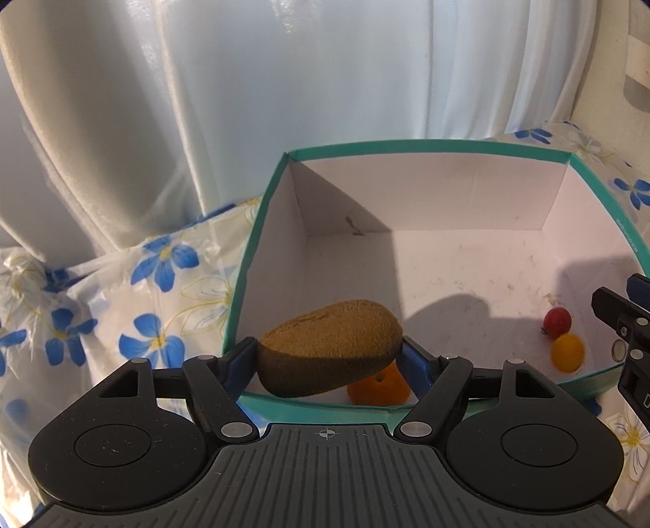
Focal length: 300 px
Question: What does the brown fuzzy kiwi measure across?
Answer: 3.5 cm.

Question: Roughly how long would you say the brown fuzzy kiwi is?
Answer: 6.5 cm.

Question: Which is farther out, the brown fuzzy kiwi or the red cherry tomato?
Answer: The red cherry tomato.

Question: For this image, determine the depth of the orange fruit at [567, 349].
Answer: 18.1 cm.

